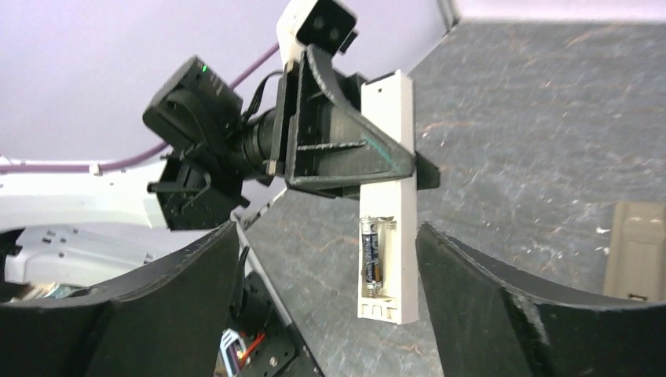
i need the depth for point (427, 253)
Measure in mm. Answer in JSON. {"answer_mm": 133}
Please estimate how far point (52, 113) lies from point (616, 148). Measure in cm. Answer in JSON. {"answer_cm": 83.0}
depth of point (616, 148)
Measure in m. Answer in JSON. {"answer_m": 0.418}
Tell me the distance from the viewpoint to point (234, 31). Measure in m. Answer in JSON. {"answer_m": 0.636}
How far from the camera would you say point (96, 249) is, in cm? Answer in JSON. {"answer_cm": 38.7}
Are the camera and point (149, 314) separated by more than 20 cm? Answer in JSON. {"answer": false}
